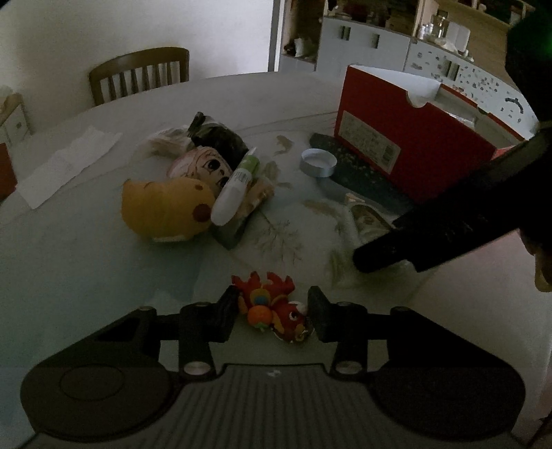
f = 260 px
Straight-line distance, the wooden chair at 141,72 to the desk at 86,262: 1.111m.
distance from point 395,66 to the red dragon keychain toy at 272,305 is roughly 2.307m
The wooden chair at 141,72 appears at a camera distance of 0.891m.
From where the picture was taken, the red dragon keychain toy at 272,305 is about 0.152m away.
